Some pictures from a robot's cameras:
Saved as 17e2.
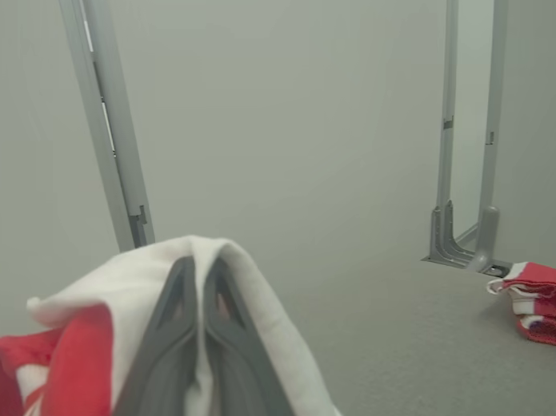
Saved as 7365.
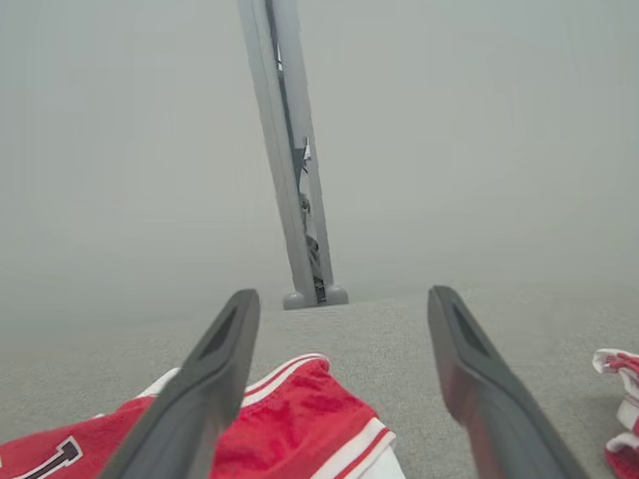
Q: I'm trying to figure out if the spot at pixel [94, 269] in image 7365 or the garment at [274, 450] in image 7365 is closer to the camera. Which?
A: the garment at [274, 450] in image 7365
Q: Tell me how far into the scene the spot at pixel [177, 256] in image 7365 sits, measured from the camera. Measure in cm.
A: ~72.6 cm
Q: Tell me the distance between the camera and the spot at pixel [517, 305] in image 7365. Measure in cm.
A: ~40.2 cm
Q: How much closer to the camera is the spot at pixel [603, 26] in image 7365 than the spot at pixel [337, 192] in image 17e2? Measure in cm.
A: 41.5 cm
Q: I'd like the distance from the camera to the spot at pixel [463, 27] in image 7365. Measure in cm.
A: ~58.9 cm
